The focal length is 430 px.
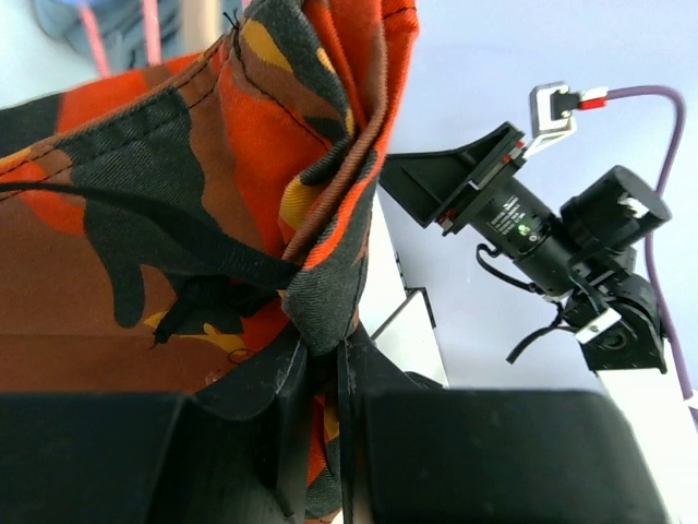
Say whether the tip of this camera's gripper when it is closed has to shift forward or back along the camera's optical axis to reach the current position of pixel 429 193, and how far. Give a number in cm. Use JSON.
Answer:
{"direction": "forward", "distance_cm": 19.9}

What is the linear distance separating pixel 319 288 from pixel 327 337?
18 millimetres

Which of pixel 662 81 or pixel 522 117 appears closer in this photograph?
pixel 662 81

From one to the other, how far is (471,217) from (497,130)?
2.83 inches

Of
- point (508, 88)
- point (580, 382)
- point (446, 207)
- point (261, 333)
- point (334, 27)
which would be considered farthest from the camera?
point (580, 382)

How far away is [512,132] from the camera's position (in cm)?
31.7

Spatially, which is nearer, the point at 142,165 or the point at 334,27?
the point at 334,27

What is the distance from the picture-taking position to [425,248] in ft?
2.66

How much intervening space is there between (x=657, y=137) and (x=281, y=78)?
0.62 meters

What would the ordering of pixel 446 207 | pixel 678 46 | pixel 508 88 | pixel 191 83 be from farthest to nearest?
pixel 508 88 → pixel 678 46 → pixel 446 207 → pixel 191 83

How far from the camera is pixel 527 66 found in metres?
0.59

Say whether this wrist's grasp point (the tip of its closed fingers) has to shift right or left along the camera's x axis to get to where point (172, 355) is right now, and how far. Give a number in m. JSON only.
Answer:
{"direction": "left", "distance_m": 0.061}

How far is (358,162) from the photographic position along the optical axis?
0.10 meters

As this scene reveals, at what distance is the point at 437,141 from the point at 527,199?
38.3cm

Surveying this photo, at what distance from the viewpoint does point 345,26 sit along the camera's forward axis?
96 millimetres

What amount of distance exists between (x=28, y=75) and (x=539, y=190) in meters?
0.64

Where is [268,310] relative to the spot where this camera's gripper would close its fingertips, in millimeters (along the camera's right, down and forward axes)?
(-21, -2, 0)

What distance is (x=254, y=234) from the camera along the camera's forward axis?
14.0 cm

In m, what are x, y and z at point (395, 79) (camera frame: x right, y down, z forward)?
(0.012, -0.045, 0.101)

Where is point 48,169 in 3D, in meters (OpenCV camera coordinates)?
(-0.098, -0.033, 0.139)

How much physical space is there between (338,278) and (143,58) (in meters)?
0.33

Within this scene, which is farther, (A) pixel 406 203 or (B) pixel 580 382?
(B) pixel 580 382

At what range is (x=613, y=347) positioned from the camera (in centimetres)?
35.4

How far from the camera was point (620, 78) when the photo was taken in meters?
0.54

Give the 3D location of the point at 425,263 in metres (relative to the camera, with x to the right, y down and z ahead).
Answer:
(0.156, -0.010, 0.825)

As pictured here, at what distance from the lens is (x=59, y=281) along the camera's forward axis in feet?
0.51

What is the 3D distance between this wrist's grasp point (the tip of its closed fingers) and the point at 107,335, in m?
0.09
